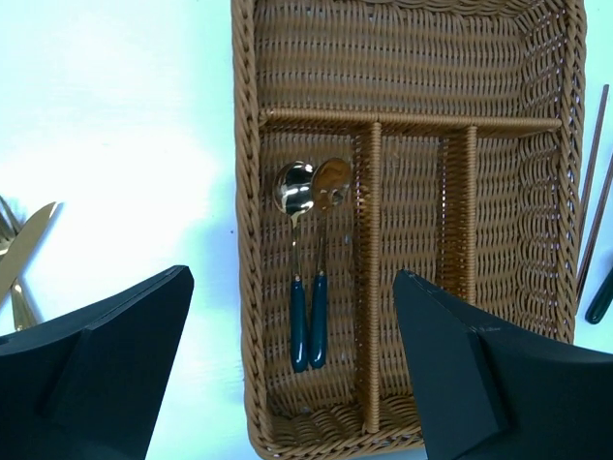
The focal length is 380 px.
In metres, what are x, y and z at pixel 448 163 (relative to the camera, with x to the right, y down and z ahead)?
(0.127, -0.060, 0.339)

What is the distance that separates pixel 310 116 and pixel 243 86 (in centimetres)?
5.1

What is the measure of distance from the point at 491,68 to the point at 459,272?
198 millimetres

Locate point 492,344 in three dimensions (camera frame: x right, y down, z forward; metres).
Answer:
(0.037, 0.023, 0.076)

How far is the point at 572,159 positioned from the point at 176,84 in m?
0.342

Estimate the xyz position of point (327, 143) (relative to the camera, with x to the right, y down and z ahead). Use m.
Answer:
(0.019, -0.076, 0.335)

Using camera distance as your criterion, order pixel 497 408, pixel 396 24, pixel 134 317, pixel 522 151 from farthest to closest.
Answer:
pixel 522 151
pixel 396 24
pixel 134 317
pixel 497 408

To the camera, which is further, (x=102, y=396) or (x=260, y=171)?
(x=260, y=171)

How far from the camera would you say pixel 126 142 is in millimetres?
305

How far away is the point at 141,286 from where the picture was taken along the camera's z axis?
4.77 inches

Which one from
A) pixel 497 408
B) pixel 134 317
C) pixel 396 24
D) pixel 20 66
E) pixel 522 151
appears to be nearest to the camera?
pixel 497 408

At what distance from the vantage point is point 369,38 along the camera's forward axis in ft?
1.098

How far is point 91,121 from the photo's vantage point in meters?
0.298

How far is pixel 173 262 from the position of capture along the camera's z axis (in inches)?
12.60

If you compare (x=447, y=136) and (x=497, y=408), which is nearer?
(x=497, y=408)

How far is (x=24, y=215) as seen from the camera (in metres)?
0.293

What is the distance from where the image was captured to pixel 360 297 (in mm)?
328

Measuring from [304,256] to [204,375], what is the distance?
0.137 metres

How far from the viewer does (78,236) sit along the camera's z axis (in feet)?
0.992

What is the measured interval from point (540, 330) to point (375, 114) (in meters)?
0.261

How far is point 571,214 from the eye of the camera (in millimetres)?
329

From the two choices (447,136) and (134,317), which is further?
(447,136)

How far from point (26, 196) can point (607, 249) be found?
56.7cm
